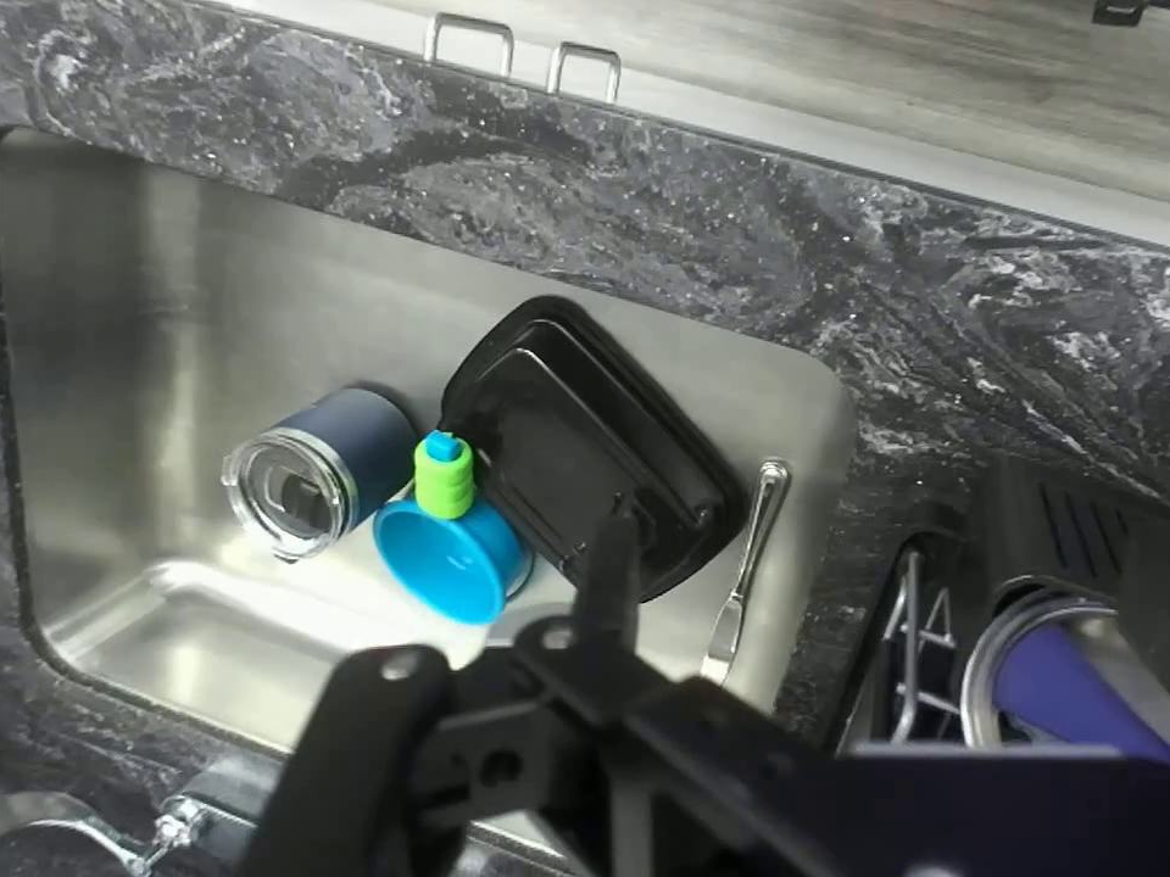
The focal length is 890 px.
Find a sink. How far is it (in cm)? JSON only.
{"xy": [87, 367], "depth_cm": 64.0}
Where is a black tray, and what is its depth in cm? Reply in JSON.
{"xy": [555, 419], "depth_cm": 57.1}
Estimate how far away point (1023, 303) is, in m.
0.40
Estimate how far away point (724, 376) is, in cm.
57.8
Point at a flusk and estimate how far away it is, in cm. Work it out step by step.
Position in the image: (368, 441)
Edge pixels: (290, 417), (361, 523)
Span in the image = sqrt((361 - 290)^2 + (523 - 417)^2) = 128 px
Physical span ≈ 8.3 cm
Distance = focal length * physical span / span in the image = 890 * 8.3 / 128 = 57.7 cm
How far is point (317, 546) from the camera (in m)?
0.61
